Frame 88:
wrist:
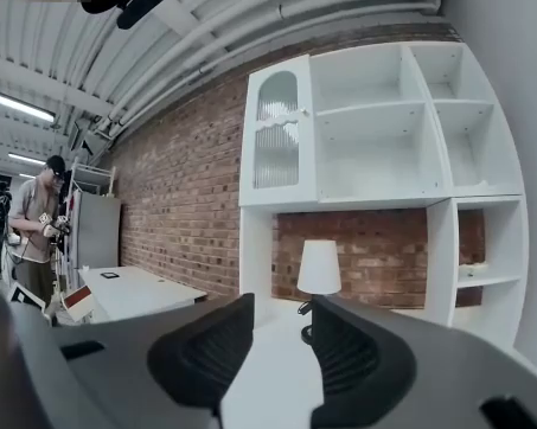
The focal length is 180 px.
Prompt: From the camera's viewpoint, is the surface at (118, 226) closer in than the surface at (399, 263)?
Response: no

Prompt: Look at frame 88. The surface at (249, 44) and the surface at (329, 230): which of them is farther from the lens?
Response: the surface at (249, 44)

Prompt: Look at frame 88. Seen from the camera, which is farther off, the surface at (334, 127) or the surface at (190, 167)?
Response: the surface at (190, 167)

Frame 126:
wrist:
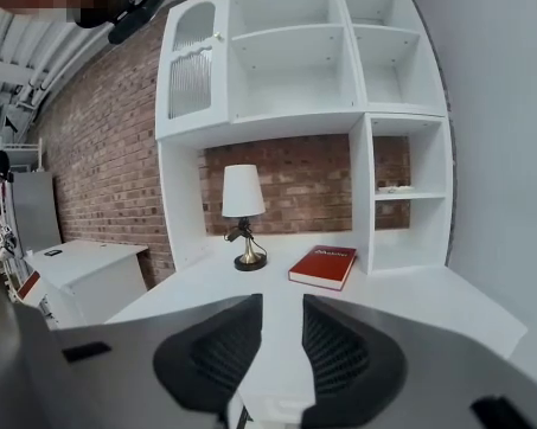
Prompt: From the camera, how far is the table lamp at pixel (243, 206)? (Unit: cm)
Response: about 59.6 centimetres

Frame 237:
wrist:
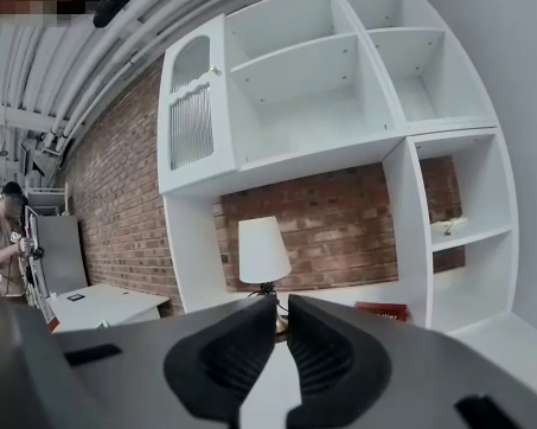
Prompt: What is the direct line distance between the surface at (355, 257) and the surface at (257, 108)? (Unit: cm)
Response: about 71.3 centimetres

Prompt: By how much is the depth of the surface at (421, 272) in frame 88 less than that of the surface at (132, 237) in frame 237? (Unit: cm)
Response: 54.9 centimetres

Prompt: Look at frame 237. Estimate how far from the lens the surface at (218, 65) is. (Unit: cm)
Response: about 45.0 centimetres

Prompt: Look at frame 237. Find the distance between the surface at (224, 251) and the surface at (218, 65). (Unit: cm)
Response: about 75.9 centimetres

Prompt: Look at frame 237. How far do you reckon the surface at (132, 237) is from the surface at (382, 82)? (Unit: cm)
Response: about 160.9 centimetres

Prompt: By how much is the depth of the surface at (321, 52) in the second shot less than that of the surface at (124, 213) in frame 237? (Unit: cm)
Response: 66.3 centimetres

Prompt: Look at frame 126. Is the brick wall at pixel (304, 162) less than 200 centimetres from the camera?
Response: yes

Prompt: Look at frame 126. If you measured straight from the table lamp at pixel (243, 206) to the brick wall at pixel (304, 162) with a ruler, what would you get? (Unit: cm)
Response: about 38.5 centimetres

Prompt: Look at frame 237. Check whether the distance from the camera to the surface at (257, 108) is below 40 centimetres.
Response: no

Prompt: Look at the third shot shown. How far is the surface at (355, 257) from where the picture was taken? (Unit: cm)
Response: about 64.7 centimetres

